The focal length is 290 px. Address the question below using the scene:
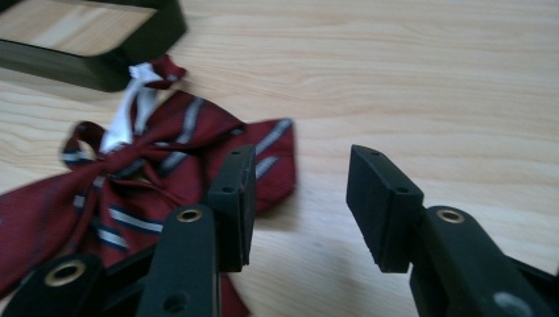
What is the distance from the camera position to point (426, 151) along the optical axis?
150 mm

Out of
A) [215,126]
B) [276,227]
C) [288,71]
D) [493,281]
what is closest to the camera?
[493,281]

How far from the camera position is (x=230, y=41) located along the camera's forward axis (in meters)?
0.23

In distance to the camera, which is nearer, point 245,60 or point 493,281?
point 493,281

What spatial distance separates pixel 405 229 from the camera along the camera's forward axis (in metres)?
0.07

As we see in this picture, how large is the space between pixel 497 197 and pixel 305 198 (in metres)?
0.09

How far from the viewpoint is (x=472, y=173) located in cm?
14.0

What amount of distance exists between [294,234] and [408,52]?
15.3 cm

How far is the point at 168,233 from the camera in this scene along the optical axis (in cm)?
6.3

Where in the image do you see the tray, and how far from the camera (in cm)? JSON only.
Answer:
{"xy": [99, 65], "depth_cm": 18.4}

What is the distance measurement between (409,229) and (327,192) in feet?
0.23

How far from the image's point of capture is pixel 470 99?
6.61 inches

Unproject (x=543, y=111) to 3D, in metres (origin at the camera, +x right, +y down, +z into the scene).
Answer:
(0.147, -0.026, 0.158)

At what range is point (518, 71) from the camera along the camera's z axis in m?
0.18

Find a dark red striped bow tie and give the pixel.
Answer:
[132, 178]

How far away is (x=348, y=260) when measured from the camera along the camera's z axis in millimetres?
122

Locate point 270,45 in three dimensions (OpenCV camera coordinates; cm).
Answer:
(-0.6, -8.6, 21.9)

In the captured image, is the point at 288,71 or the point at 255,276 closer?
the point at 255,276

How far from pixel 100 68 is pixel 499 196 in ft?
0.78
